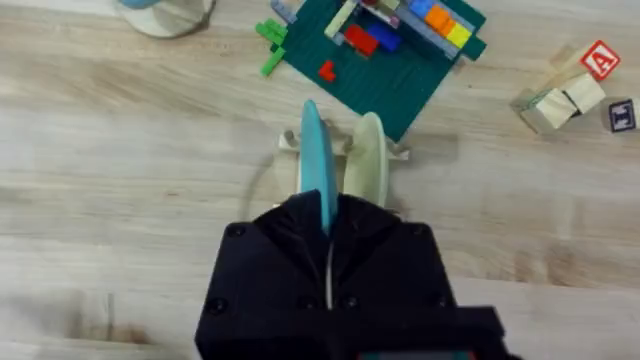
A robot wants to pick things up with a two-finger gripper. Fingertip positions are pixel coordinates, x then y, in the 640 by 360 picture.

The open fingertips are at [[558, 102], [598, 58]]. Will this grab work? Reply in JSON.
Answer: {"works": false, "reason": "finger_hits_object"}

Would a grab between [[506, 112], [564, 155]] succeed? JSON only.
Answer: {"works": false, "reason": "off_balance"}

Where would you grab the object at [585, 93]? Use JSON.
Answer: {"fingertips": [[543, 74], [589, 116]]}

